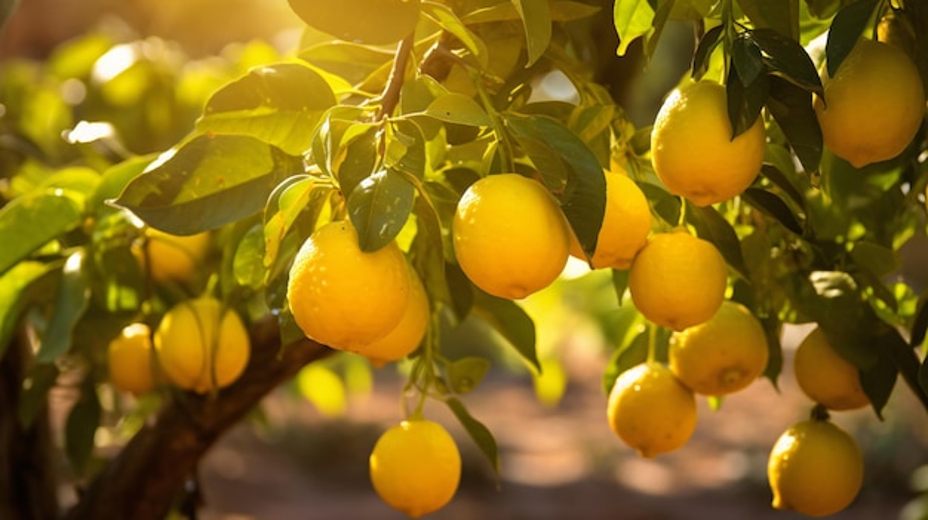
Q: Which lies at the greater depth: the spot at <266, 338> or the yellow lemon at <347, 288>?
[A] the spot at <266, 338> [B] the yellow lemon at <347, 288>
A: A
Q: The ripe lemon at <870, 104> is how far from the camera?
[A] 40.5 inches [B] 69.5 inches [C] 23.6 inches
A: A
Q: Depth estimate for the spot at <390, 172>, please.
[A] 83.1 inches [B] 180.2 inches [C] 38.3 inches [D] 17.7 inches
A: C
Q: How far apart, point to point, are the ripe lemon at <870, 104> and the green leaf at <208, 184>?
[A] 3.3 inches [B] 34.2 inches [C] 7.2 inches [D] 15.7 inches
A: D
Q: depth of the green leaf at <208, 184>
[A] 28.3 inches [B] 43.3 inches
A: B
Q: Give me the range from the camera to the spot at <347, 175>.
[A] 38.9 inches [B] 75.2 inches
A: A
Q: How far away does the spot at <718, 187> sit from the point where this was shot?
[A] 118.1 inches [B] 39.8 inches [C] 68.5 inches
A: B
